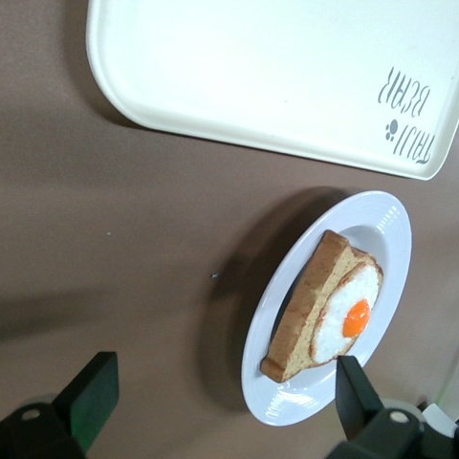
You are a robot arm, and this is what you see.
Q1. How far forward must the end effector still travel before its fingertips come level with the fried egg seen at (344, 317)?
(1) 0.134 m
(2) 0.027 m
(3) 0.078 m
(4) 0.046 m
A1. 1

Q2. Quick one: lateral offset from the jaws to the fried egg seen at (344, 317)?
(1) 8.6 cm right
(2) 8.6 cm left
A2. 1

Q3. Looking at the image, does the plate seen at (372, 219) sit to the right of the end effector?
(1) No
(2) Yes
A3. 2

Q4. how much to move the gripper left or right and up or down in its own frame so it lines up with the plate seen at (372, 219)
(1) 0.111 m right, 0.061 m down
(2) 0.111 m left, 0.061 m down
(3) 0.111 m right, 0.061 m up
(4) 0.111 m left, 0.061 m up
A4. 3

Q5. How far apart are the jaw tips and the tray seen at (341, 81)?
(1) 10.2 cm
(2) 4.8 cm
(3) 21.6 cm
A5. 3

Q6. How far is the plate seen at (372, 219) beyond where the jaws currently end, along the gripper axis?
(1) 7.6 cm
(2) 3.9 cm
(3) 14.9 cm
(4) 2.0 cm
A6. 3

